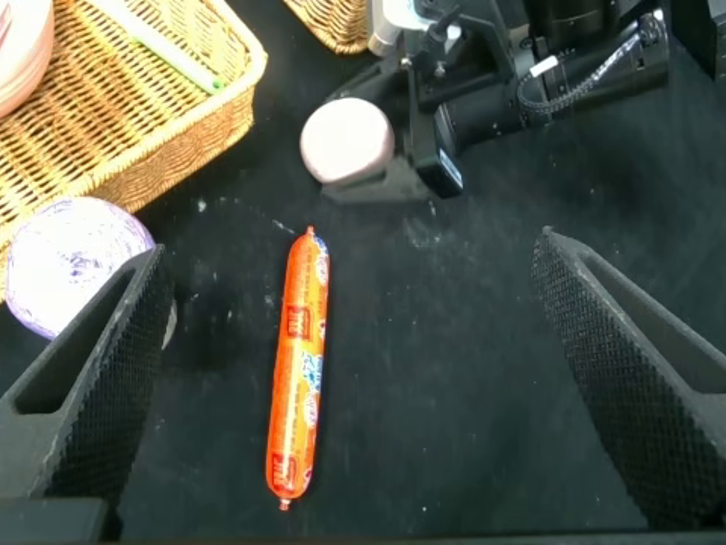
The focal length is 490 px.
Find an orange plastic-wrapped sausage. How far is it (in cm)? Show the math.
Location: (294, 423)
Opposite edges: (285, 509), (312, 231)
Apparent size = sqrt((312 - 285)^2 + (509 - 231)^2) = 279 px
Physical size ≈ 17.5 cm
Depth = focal length * physical size / apparent size = 490 * 17.5 / 279 = 30.7 cm
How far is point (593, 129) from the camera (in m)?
0.449
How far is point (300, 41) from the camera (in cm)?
40.6
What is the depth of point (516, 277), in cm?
38.5
